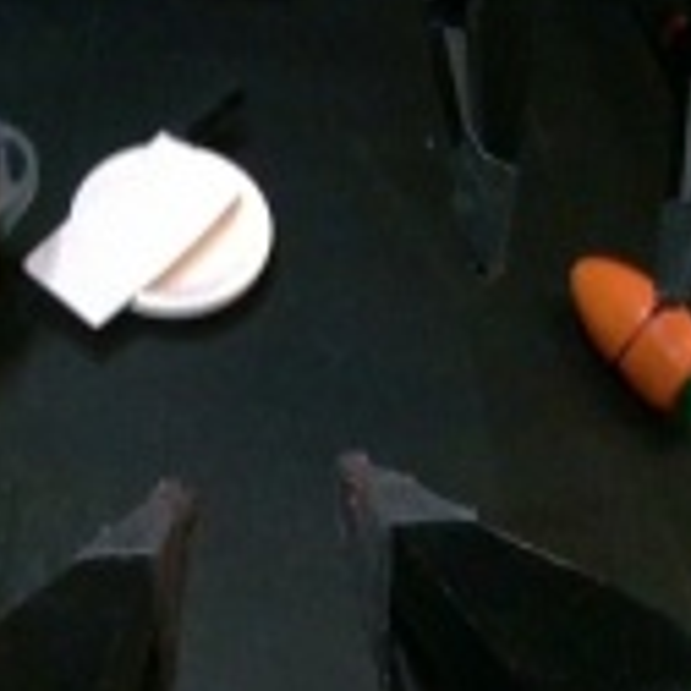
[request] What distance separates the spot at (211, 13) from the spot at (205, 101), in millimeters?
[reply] approximately 81 millimeters
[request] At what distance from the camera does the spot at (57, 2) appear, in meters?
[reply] approximately 0.532 meters
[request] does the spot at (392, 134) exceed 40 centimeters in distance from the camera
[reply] yes
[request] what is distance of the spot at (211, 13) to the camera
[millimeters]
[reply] approximately 553 millimeters
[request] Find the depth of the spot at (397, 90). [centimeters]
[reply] approximately 53.7 centimeters
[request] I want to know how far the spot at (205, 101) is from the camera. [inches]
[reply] approximately 19.5 inches
